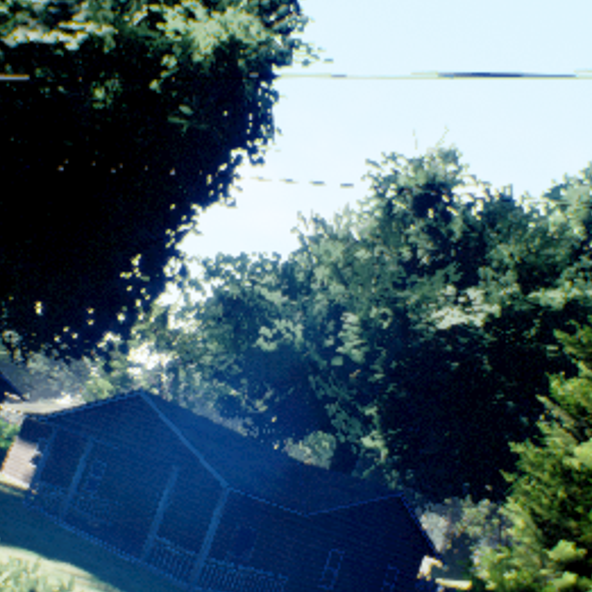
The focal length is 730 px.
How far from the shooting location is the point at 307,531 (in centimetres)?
2657

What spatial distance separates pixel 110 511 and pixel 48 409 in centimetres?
916

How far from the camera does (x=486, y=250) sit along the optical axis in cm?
4424

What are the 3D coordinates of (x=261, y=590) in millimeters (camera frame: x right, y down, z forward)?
(-1329, 11260, 26322)

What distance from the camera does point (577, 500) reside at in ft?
59.8

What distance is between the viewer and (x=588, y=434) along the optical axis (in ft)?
63.0

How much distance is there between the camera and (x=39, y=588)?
37.2 ft

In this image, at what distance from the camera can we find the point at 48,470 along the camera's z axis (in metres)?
36.1

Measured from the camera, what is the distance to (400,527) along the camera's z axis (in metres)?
32.0

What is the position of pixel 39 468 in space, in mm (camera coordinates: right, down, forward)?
(-10620, 7254, 28746)

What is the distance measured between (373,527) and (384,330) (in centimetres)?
925

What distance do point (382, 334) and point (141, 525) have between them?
1414 cm

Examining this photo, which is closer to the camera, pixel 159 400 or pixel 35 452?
pixel 159 400

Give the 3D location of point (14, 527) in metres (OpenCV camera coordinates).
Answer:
(-9.20, 7.65, 22.48)

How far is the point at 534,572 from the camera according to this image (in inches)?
714

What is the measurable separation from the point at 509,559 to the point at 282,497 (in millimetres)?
9416

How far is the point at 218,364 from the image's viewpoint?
48737 millimetres

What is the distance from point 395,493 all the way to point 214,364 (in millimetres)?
21096

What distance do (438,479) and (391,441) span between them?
5741 mm
